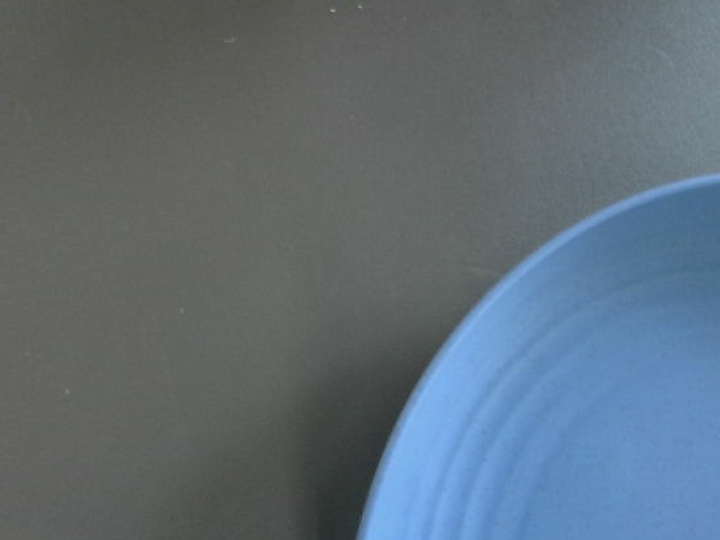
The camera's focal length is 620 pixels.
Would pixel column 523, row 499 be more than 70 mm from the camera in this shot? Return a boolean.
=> true
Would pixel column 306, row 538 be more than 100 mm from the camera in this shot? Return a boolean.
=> true
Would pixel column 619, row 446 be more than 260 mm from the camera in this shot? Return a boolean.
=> false
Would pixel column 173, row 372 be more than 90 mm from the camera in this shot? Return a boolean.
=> true
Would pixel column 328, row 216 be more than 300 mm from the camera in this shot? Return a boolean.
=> false
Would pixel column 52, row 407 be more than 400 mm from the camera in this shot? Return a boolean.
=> false
